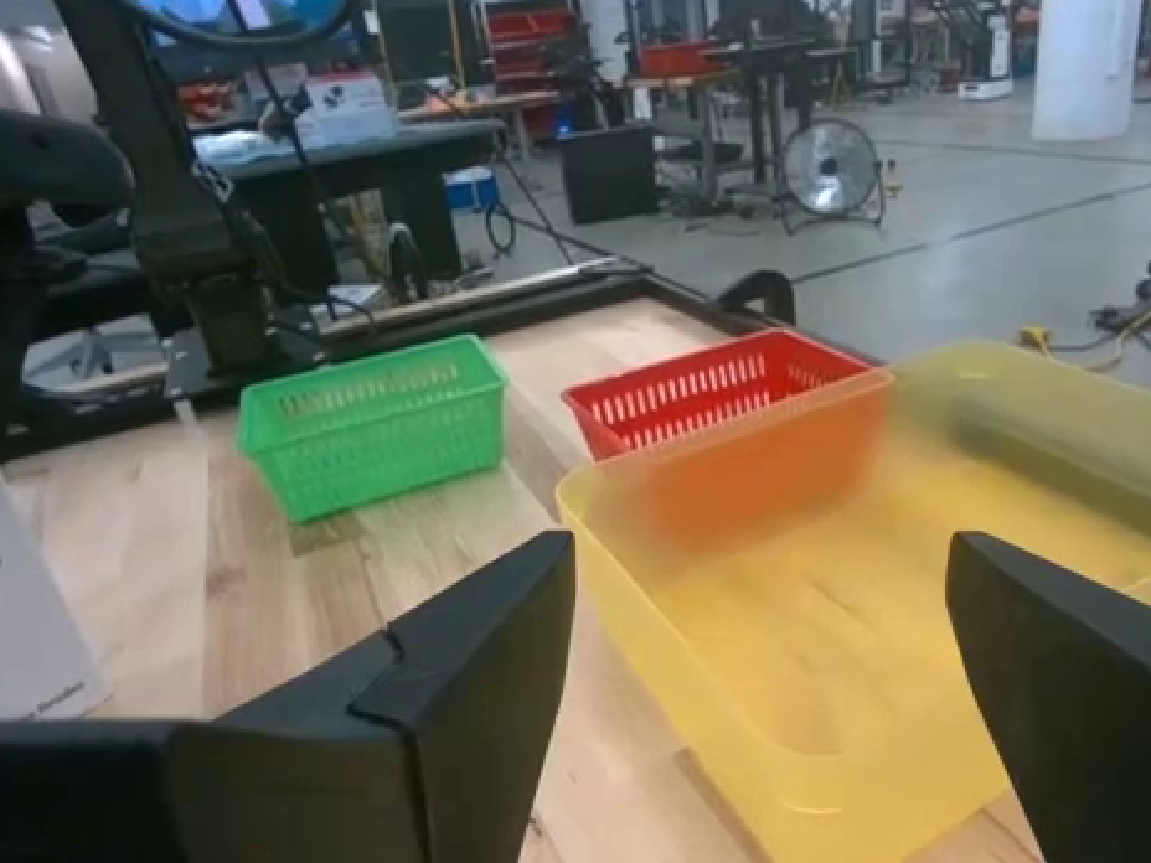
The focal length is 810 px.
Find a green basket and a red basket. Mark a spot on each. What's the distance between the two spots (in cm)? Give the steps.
Green basket: at (373, 427), depth ~ 46.2 cm
Red basket: at (675, 395), depth ~ 48.5 cm
Offset across the image ~ 17.5 cm
Depth offset = 48.5 - 46.2 = 2.3 cm
Straight-line distance = sqrt(offset across the image**2 + depth offset**2) = sqrt(17.5**2 + 2.3**2) = 17.7 cm
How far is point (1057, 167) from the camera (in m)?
4.75
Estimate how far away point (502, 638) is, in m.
0.08
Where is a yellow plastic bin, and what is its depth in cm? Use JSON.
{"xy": [775, 623], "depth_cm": 34.6}
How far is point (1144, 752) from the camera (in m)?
0.07
